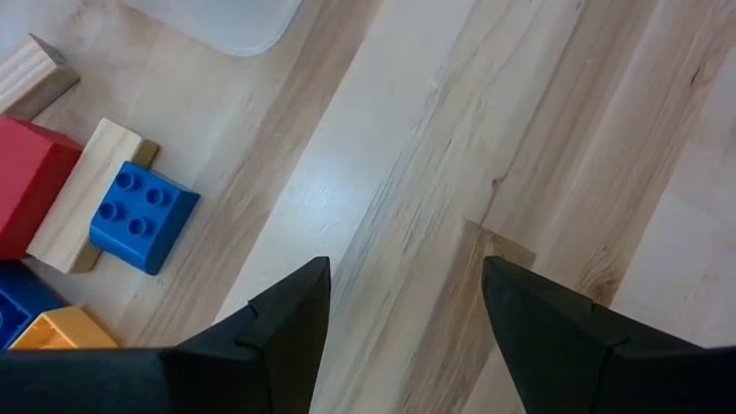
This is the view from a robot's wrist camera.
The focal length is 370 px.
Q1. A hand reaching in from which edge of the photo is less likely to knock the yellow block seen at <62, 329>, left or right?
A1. right

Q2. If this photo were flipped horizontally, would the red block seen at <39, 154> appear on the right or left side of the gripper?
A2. right

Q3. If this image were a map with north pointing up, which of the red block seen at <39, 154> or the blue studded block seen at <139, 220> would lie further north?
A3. the red block

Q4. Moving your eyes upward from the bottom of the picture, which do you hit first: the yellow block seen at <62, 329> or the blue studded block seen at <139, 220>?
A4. the yellow block

